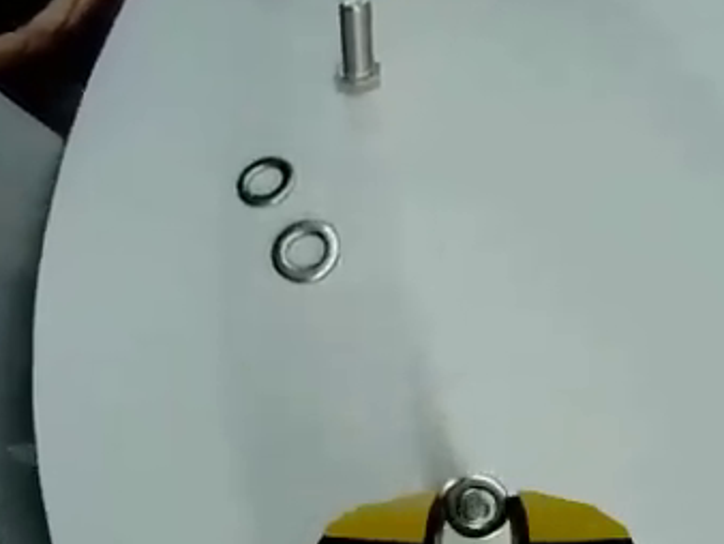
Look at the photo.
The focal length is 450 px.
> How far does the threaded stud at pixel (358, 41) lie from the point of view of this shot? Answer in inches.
10.4 inches from the camera.
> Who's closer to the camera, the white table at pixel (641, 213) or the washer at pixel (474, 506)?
The nearer one is the washer.
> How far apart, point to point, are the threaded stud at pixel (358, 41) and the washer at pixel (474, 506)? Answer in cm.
Just about 26.5 centimeters.
